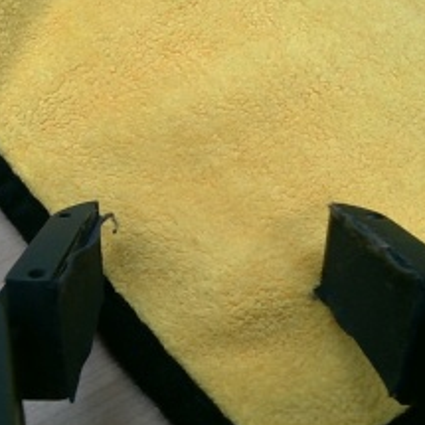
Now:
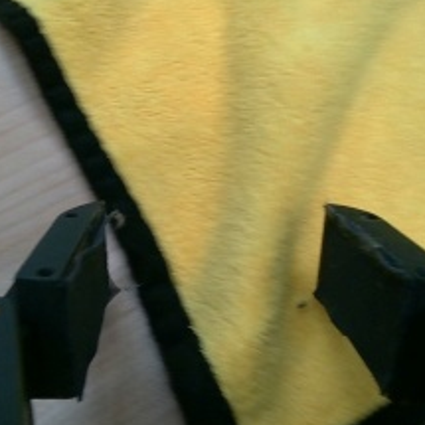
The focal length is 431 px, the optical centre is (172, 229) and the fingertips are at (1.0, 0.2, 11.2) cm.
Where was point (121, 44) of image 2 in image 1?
[21, 56]
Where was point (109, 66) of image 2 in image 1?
[9, 82]
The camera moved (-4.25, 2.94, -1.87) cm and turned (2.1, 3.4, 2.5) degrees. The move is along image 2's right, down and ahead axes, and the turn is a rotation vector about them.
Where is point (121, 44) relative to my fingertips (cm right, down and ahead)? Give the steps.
Same point in image 1: (21, 56)
Lens distortion: small
With the camera's turn undone = (21, 56) rotated by (-2.1, -3.4, -2.5) degrees = (-13, 78)
Shift in x = -13 - 121 = -134 px
Pixels from centre = -13 - 172 = -185 px
Depth = (focal length * move right - pixels from centre * move ahead) / shift = (431 * (-4.25) - (-185) * (-1.87)) / (-134) = (-1831.75 - 345.95) / (-134) = -2177.7 / (-134) = 16.3 cm
Right of the camera = (x - centre x) * depth / focal length = (121 - 172) * 16.3 / 431 = -1.9 cm
Down from the camera = (y - centre y) * depth / focal length = (44 - 229) * 16.3 / 431 = -7.0 cm
From the fingertips = (right, down, depth) - fingertips = (-1.9, -7.0, 16.3) - (1.0, 0.2, 11.2) = (-2.9, -7.2, 5.1) cm
Between the fingers? no
